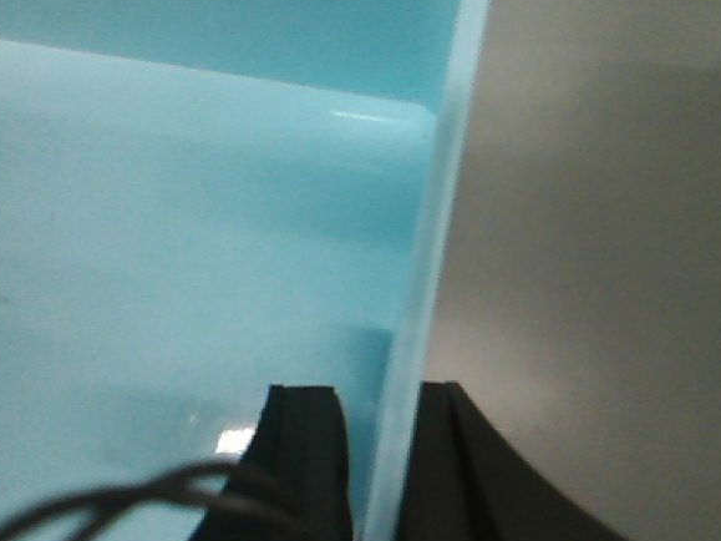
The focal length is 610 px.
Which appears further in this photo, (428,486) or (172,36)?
(172,36)

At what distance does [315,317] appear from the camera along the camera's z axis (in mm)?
199

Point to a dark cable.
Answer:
(116, 511)

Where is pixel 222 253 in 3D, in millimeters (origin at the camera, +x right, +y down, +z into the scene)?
(-45, -5, 199)

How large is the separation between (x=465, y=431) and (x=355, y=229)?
0.385 ft

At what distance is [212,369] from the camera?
0.652 ft

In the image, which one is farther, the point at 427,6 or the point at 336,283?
the point at 336,283

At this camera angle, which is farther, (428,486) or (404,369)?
(404,369)

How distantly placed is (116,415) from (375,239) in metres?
0.101

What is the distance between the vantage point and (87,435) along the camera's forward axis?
19.9 cm

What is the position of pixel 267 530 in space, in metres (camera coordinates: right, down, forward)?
(-0.011, 0.032, 0.076)

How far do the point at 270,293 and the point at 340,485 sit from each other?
117 mm

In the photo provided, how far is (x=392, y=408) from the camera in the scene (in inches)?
3.74

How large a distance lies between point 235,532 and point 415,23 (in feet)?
0.466

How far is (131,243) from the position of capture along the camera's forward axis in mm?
199

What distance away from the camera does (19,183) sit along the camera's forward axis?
0.202 metres

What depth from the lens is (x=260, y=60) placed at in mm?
198

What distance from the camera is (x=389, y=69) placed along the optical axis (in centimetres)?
19.3
